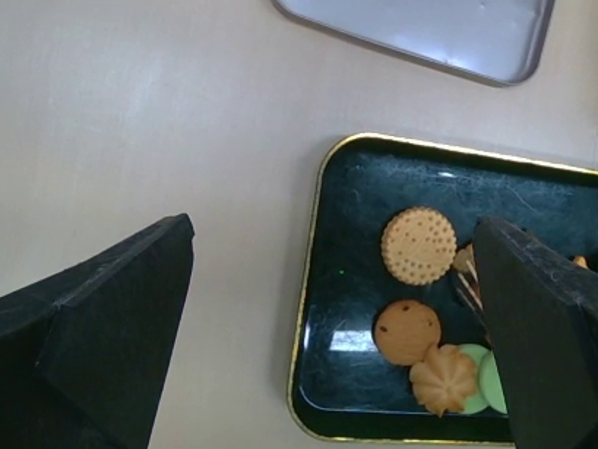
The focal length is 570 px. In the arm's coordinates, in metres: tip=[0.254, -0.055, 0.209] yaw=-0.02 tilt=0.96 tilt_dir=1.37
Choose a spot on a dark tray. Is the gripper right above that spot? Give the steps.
Dark tray: at (348, 397)
Where the gripper would land: (262, 209)
Gap right in the picture ≈ 0.053 m
Gap up in the picture ≈ -0.117 m
Picture right, in the arm's axes = (cos(yaw), sin(yaw)) = (cos(-0.02), sin(-0.02)) = (1.000, -0.020)
Picture up, in the arm's axes = (-sin(yaw), cos(yaw)) = (0.020, 1.000)
Move = gap right × picture right + gap up × picture up = 0.053 × (1.000, -0.020) + (-0.117) × (0.020, 1.000) = (0.051, -0.118) m
New position = tip + move = (0.254, -0.055) + (0.051, -0.118) = (0.305, -0.173) m
Distance to move = √(0.051² + (-0.118)²) = 0.129 m
Lined up (within 0.02 m)? 0.129 ≥ 0.02, so no
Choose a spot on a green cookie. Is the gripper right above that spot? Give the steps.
Green cookie: at (475, 404)
Where the gripper would land: (262, 209)
Gap right in the picture ≈ 0.133 m
Gap up in the picture ≈ -0.124 m
Picture right, in the arm's axes = (cos(yaw), sin(yaw)) = (cos(-0.02), sin(-0.02)) = (1.000, -0.020)
Picture up, in the arm's axes = (-sin(yaw), cos(yaw)) = (0.020, 1.000)
Move = gap right × picture right + gap up × picture up = 0.133 × (1.000, -0.020) + (-0.124) × (0.020, 1.000) = (0.131, -0.127) m
New position = tip + move = (0.254, -0.055) + (0.131, -0.127) = (0.385, -0.182) m
Distance to move = √(0.131² + (-0.127)²) = 0.182 m
Lined up (within 0.02 m)? 0.182 ≥ 0.02, so no
